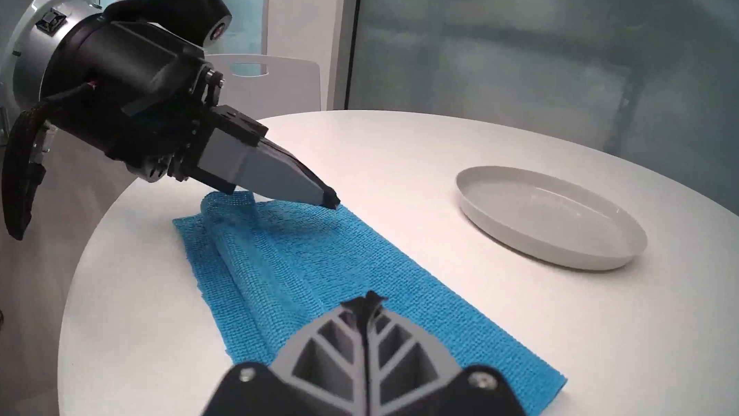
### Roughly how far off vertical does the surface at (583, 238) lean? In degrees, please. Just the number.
87

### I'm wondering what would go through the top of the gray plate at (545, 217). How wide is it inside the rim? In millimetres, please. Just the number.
175

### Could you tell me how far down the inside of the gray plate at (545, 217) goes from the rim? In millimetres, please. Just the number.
18

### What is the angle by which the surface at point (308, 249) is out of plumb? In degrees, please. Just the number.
88

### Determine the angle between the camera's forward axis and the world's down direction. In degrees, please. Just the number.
63

